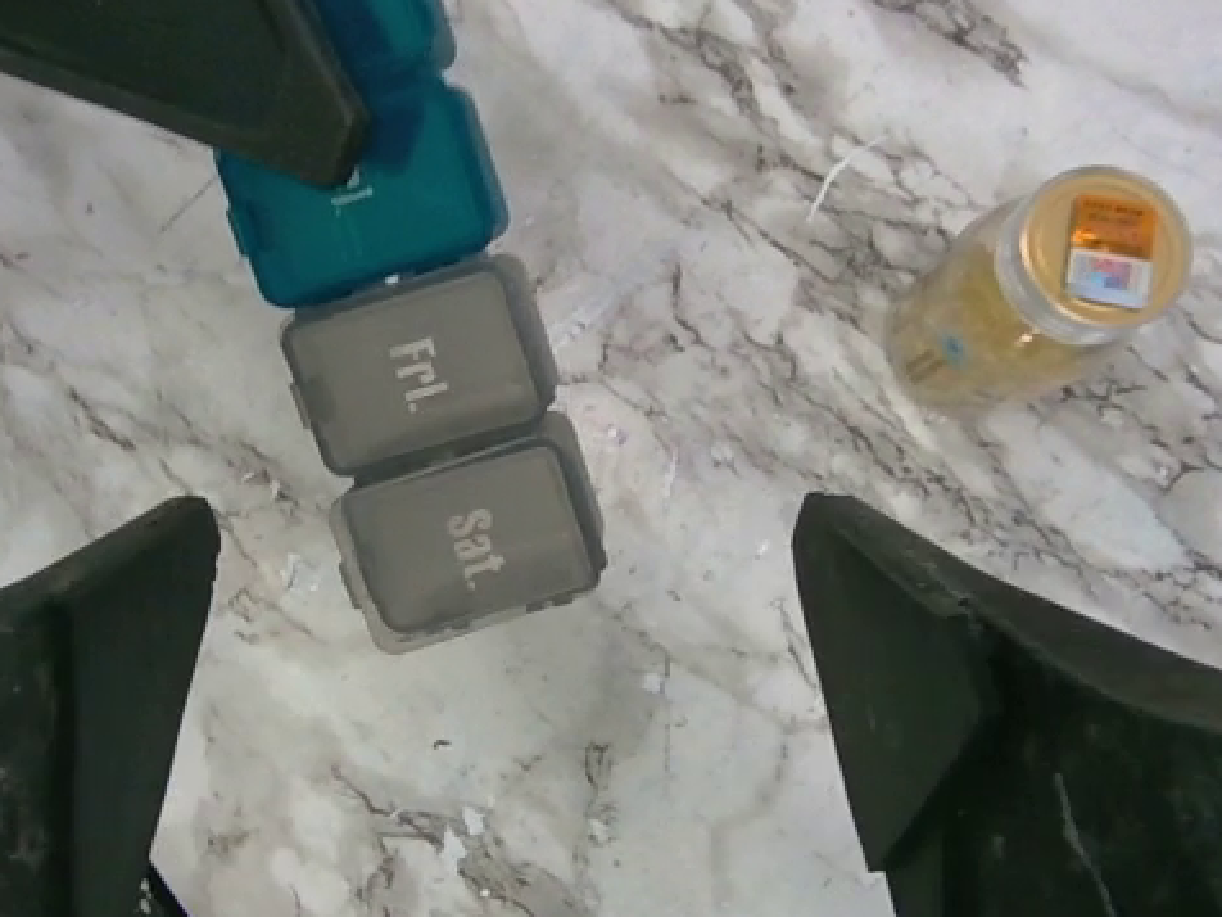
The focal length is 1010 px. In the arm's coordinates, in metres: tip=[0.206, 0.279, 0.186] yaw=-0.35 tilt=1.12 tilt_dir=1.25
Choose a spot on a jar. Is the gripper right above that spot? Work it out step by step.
Jar: at (1069, 268)
Where the gripper would land: (510, 520)
Gap right in the picture ≈ 0.121 m
Gap up in the picture ≈ 0.061 m
Picture right, in the arm's axes = (cos(yaw), sin(yaw)) = (cos(-0.35), sin(-0.35)) = (0.939, -0.343)
Picture up, in the arm's axes = (-sin(yaw), cos(yaw)) = (0.343, 0.939)
Move = gap right × picture right + gap up × picture up = 0.121 × (0.939, -0.343) + 0.061 × (0.343, 0.939) = (0.135, 0.016) m
Goal = tip + move = (0.206, 0.279) + (0.135, 0.016) = (0.341, 0.295) m
Distance to move = √(0.135² + 0.016²) = 0.136 m
Lined up (within 0.02 m)? 0.136 ≥ 0.02, so no
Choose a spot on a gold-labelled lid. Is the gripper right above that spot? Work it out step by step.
Gold-labelled lid: at (1107, 217)
Where the gripper would land: (510, 520)
Gap right in the picture ≈ 0.132 m
Gap up in the picture ≈ 0.074 m
Picture right, in the arm's axes = (cos(yaw), sin(yaw)) = (cos(-0.35), sin(-0.35)) = (0.939, -0.343)
Picture up, in the arm's axes = (-sin(yaw), cos(yaw)) = (0.343, 0.939)
Move = gap right × picture right + gap up × picture up = 0.132 × (0.939, -0.343) + 0.074 × (0.343, 0.939) = (0.149, 0.024) m
Goal = tip + move = (0.206, 0.279) + (0.149, 0.024) = (0.355, 0.303) m
Distance to move = √(0.149² + 0.024²) = 0.151 m
Lined up (within 0.02 m)? 0.151 ≥ 0.02, so no
